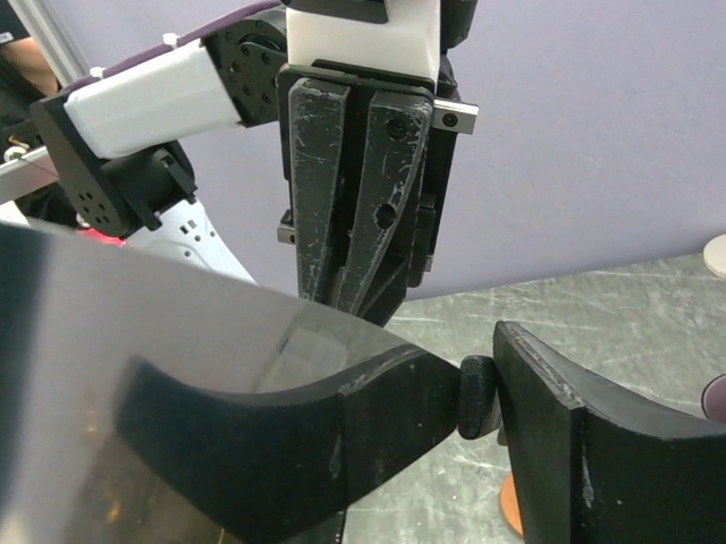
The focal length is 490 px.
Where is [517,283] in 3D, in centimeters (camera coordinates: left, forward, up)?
(-24.6, 76.1, -1.9)

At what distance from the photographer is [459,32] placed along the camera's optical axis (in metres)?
0.24

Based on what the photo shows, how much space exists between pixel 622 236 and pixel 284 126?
674mm

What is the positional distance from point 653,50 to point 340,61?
0.56 m

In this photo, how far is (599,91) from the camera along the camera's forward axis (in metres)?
0.61

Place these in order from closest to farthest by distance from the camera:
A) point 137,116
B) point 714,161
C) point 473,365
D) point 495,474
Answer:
point 473,365 < point 137,116 < point 495,474 < point 714,161

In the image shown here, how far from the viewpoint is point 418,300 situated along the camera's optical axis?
80.8cm

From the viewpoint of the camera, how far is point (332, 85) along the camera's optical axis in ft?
0.60

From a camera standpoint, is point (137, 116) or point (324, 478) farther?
point (137, 116)

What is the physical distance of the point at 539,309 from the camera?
699mm

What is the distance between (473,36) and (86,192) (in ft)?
1.51

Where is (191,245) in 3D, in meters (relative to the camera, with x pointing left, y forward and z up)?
(0.160, 0.477, 0.025)

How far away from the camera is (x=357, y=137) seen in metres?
0.19

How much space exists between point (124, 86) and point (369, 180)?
0.870ft

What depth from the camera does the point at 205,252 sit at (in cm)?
48.7

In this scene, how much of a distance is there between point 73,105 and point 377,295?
1.067 ft

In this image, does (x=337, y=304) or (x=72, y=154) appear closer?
(x=337, y=304)

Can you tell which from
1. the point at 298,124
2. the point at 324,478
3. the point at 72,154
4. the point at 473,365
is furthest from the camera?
the point at 72,154

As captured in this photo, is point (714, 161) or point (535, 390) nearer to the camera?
point (535, 390)

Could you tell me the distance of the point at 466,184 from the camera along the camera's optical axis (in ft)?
2.32

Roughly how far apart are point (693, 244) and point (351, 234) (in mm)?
730

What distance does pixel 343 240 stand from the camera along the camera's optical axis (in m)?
0.20

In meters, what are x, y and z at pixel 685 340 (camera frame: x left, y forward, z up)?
(-0.396, 0.568, -0.084)
